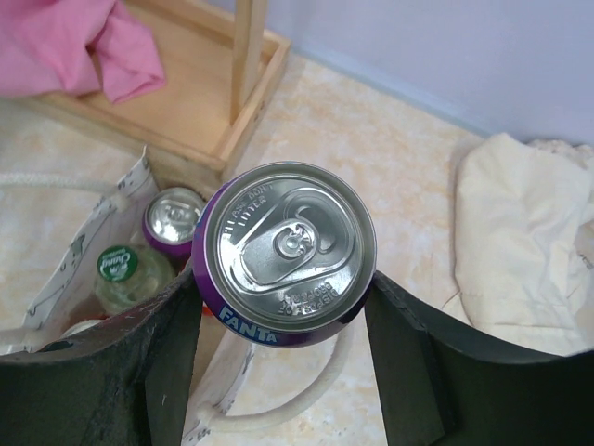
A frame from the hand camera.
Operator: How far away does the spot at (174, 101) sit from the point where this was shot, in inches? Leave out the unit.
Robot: 19.4
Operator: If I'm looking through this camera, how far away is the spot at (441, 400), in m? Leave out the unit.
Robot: 0.072
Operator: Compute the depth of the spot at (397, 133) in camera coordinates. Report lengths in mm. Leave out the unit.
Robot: 563
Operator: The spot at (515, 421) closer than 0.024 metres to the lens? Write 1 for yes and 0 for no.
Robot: 0
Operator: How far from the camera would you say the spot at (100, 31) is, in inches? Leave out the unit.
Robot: 18.0
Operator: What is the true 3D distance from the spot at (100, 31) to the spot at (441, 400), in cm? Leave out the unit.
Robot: 55.3
